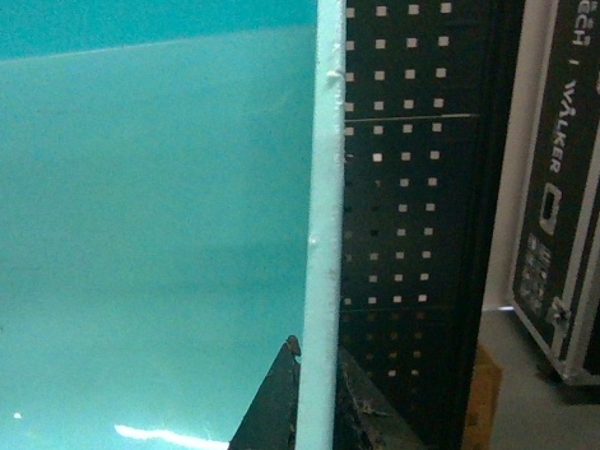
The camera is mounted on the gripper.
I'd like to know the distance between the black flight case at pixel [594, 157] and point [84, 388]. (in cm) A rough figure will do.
Approx. 140 cm.

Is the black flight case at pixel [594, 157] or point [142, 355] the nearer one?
Point [142, 355].

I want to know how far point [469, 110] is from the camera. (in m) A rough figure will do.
Approx. 0.66 m.

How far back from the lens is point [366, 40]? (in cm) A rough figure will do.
Approx. 62 cm.

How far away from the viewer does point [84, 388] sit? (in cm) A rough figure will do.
Approx. 17 cm.

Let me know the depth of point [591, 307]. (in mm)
Approx. 1391 mm.

